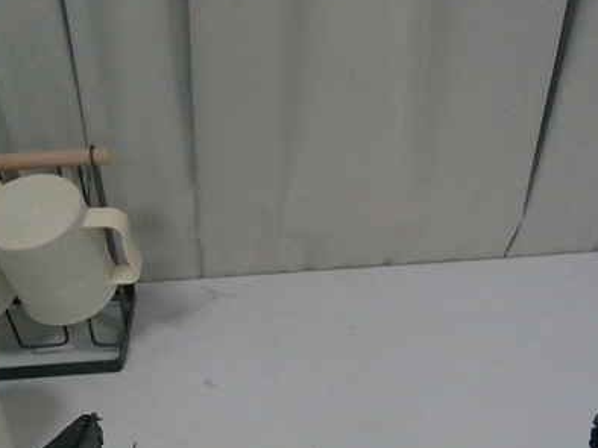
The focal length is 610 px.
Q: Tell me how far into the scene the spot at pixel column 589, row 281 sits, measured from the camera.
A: 65.5cm
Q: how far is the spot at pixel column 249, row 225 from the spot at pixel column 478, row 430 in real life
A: 29.5cm
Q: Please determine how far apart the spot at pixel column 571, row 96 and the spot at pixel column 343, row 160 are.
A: 21.7cm
